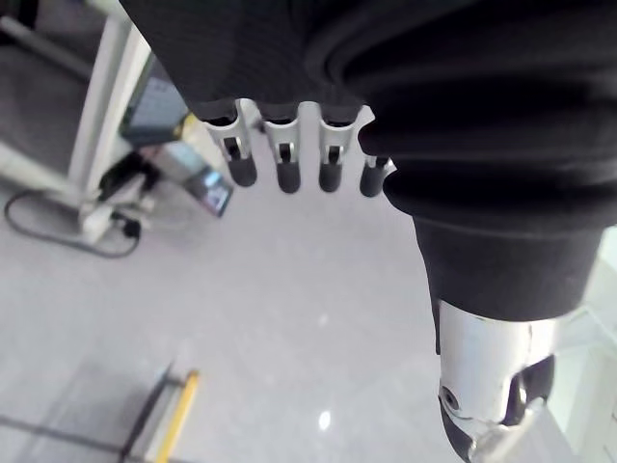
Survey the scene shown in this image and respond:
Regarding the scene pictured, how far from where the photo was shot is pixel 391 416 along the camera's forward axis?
766 mm

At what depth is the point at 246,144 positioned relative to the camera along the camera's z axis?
0.16m

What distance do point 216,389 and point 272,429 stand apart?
135 mm

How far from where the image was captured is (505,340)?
8.4cm

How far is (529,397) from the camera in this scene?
9.6 cm

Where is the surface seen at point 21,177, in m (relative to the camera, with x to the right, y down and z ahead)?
(-0.615, -0.130, 0.597)

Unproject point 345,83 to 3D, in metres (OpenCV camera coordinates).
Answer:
(0.006, -0.034, 0.063)

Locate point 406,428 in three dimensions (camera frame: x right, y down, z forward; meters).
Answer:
(0.233, 0.494, 0.765)

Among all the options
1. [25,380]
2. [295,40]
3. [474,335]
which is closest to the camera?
[295,40]

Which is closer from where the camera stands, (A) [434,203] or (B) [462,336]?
(A) [434,203]

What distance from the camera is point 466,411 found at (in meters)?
0.10

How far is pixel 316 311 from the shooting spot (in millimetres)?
871

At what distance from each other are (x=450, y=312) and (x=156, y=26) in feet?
0.35

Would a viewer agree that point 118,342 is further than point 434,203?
Yes

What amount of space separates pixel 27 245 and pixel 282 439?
0.61 metres

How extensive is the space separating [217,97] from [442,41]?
61 millimetres

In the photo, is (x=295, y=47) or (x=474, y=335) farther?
(x=474, y=335)

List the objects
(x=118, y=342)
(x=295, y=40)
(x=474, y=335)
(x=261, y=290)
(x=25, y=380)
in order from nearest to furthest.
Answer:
(x=295, y=40) < (x=474, y=335) < (x=25, y=380) < (x=118, y=342) < (x=261, y=290)

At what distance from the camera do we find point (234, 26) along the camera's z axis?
0.197ft

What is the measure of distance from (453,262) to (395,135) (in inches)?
1.49

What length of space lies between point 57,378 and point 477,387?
0.60 metres

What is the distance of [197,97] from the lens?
0.08 m

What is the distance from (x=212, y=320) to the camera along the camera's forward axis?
66.2 centimetres
